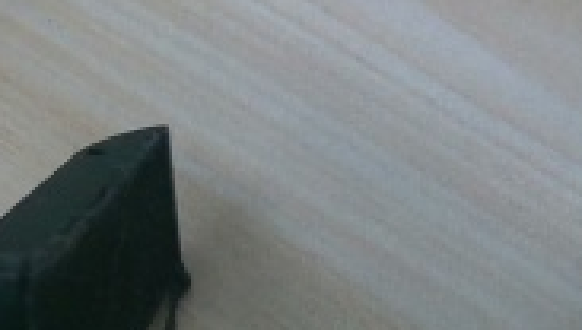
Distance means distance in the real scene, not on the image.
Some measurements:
**Tell me how far it is between pixel (348, 87) and pixel (198, 258).**
Approximately 0.037m

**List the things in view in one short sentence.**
A dark, angular piece that is probably a gripper finger, and a pale, streaked wood-look surface.

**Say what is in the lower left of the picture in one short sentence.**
It is a dark, angular piece with a pointed top corner, probably a finger of the gripper.

**What is the depth value of the bare tabletop at pixel (446, 58)?**
Approximately 0.117m

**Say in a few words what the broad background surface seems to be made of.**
Wood or wood-look laminate

**From where this photo was taken, how far away is pixel (198, 258)?**
Approximately 0.108m

